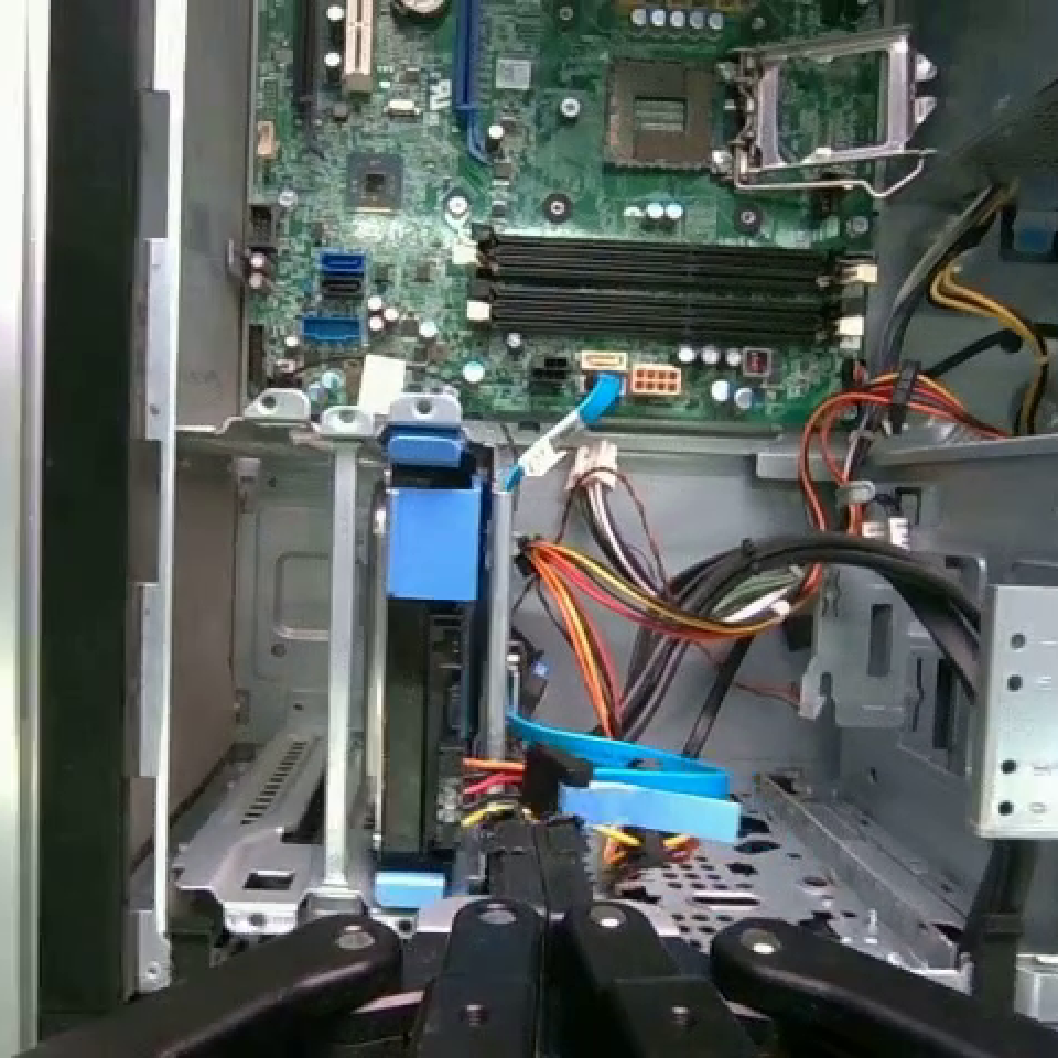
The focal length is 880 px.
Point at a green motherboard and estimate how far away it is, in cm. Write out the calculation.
Position in the image: (497, 210)
Edges: (252, 213), (871, 213)
Apparent size = 871 − 252 = 619 px
Actual size ≈ 23.9 cm
Distance from the camera = focal length × actual size ÷ apparent size = 880 × 23.9 ÷ 619 = 34.0 cm
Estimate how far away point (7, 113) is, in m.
0.352
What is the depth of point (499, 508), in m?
0.213
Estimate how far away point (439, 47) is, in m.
0.334
